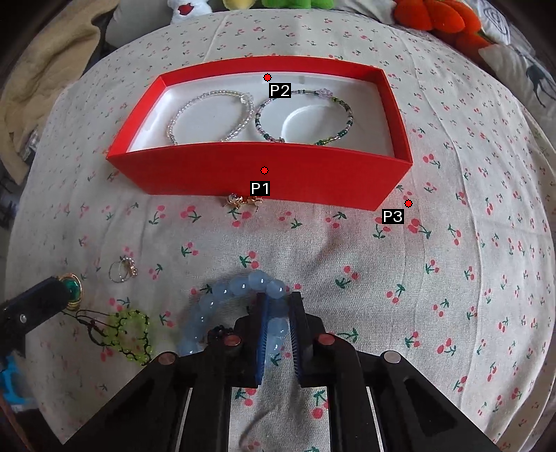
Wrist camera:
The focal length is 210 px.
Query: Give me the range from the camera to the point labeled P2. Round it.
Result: 12 cm
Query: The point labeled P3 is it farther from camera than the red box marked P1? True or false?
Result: true
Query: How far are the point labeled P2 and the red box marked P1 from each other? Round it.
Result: 8 cm
